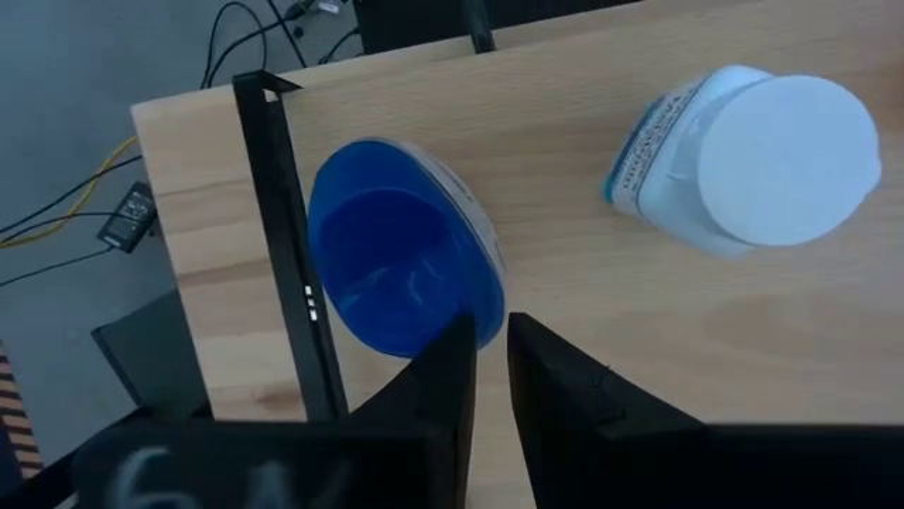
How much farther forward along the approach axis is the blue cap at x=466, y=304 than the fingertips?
Approximately 8 millimetres
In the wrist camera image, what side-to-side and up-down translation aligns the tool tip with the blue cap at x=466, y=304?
7 millimetres to the left and 5 millimetres up
